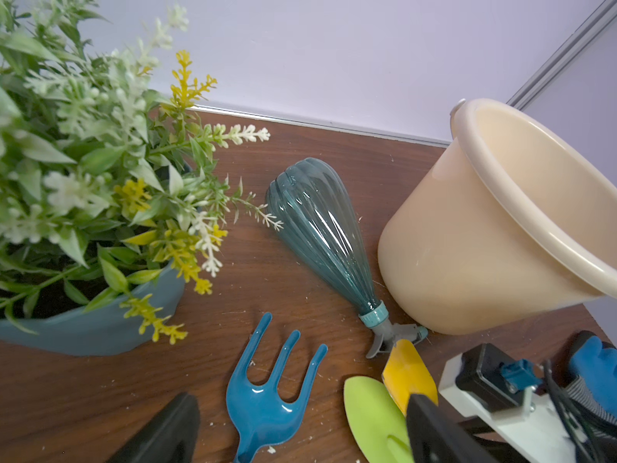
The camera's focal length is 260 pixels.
From the camera's spot, on which side of the blue fork @ (266, 420) should I tell someone to look for the plant @ (71, 196), right or left?
Options: left | right
left
Is it wrong to say the plant @ (71, 196) isn't to the right of the blue fork @ (266, 420)?
Options: yes | no
no
Suppose a sound pulse were emitted from the camera. Which would it hit sooner, the plant @ (71, 196) or the blue fork @ (266, 420)?
Options: the plant | the blue fork
the plant
In pixel coordinates where y counts downward from the top row, which of the plant @ (71, 196) or the blue fork @ (266, 420) has the smaller y value?
Options: the plant | the blue fork
the plant
